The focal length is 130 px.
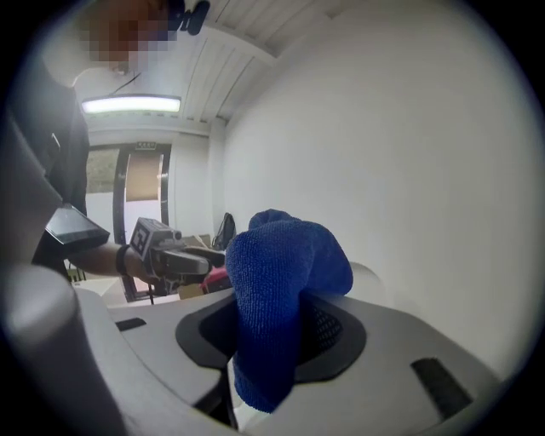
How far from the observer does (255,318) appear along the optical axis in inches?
2.50

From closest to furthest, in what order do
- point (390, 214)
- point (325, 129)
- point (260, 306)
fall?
point (260, 306) → point (390, 214) → point (325, 129)

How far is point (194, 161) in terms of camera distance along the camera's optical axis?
166.7 centimetres

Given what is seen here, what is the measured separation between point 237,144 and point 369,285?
1.59 metres

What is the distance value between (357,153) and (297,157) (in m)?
0.30

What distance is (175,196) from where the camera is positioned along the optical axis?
5.090ft

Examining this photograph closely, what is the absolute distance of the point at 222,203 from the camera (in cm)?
167.8

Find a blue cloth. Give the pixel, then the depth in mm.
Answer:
(280, 298), 70 mm

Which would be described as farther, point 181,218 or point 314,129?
point 181,218

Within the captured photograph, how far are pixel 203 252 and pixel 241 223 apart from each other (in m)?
1.06

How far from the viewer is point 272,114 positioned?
2.556 feet

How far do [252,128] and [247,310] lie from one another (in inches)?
50.81

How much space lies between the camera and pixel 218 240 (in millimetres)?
1468

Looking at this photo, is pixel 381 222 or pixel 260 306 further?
pixel 381 222

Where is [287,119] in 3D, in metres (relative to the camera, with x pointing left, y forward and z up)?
(-0.084, 0.665, 0.585)

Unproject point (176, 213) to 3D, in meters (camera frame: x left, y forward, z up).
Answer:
(1.357, 1.559, 0.048)

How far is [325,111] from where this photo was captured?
0.47 metres

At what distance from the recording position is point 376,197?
34.8 centimetres
